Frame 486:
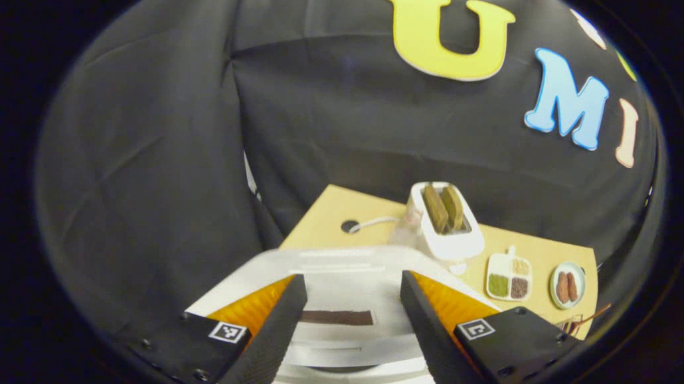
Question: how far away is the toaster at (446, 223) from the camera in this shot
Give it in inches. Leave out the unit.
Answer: 16.5

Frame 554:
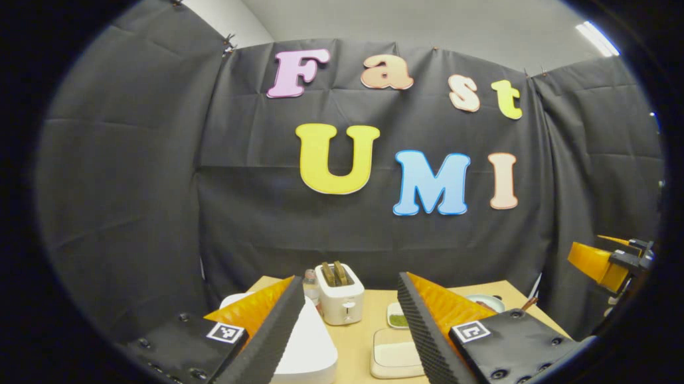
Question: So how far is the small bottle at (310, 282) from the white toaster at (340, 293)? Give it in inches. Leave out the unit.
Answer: 5.2

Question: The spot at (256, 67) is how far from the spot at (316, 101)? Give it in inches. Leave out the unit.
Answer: 19.5

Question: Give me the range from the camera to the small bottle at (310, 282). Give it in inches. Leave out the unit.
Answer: 26.8

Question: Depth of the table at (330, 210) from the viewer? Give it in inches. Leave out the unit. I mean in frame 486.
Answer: 26.3

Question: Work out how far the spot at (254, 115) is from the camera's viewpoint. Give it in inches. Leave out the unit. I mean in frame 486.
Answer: 27.6

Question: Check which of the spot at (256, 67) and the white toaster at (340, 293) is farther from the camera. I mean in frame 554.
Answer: spot at (256, 67)

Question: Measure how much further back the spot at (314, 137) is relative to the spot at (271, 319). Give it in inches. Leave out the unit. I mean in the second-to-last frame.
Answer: 23.9

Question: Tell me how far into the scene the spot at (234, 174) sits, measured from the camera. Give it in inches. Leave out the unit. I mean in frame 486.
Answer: 30.7

